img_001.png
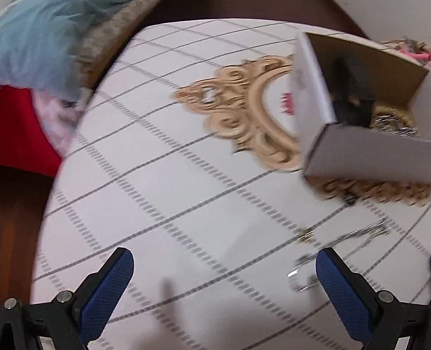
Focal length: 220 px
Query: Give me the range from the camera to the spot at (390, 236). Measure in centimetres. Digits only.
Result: 15
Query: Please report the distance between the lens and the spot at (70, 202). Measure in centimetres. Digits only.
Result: 18
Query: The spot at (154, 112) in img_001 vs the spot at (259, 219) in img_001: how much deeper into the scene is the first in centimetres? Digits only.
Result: 6
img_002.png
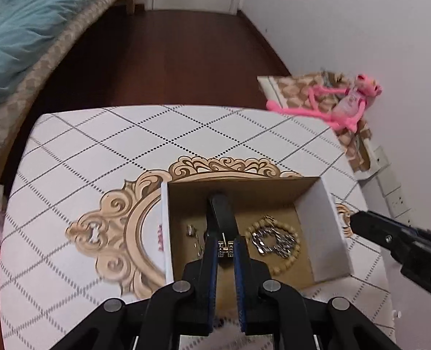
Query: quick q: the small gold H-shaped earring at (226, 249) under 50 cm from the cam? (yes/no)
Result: yes
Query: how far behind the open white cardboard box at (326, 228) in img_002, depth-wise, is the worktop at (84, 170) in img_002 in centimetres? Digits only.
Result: 4
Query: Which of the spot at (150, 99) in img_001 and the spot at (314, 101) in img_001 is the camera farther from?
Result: spot at (150, 99) in img_001
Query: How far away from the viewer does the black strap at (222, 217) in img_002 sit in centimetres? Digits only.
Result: 21
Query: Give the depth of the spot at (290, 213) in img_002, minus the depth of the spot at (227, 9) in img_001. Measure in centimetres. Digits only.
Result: -99
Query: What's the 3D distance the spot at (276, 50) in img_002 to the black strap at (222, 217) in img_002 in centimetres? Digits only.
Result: 152
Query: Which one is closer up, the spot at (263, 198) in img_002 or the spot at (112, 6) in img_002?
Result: spot at (263, 198) in img_002
